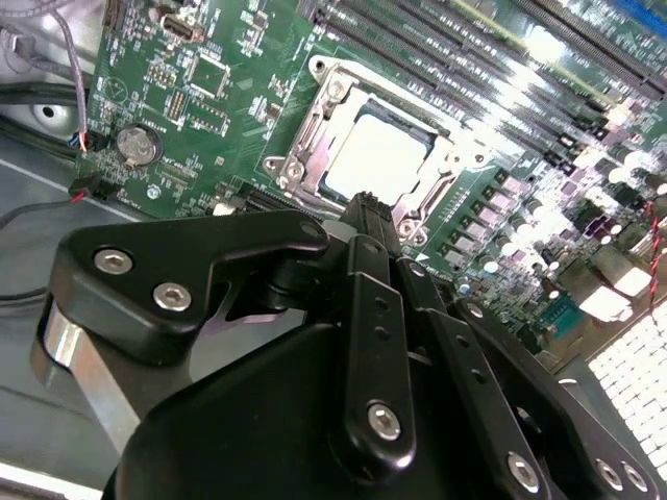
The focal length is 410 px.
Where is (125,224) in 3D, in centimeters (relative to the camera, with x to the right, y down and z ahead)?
(-4.2, -0.5, 8.3)

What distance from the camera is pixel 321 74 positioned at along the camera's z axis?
196mm

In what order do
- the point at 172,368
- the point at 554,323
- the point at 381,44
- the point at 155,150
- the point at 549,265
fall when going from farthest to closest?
the point at 554,323 → the point at 549,265 → the point at 155,150 → the point at 381,44 → the point at 172,368

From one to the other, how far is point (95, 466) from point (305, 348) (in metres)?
0.102

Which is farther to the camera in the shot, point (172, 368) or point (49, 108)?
point (49, 108)

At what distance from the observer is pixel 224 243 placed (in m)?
0.092

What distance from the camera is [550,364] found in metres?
0.256

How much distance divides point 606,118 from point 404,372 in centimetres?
18.4

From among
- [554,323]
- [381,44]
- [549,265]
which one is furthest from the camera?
[554,323]

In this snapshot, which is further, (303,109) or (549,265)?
(549,265)

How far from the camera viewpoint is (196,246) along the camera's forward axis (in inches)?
3.43

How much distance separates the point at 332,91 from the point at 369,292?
131 millimetres

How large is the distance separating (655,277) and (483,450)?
0.215m

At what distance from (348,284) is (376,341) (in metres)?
0.021

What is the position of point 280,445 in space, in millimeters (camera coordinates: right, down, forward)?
(-8, 29, 61)

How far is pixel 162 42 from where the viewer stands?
0.630ft

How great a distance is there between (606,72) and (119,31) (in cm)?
22.8

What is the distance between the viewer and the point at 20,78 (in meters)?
0.218

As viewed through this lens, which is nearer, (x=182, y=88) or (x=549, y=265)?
(x=182, y=88)

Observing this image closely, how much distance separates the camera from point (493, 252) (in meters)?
0.244

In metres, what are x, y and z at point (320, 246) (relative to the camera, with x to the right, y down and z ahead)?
(-0.003, 0.000, 0.111)

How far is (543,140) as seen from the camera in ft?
0.680

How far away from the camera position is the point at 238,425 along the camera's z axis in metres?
0.060
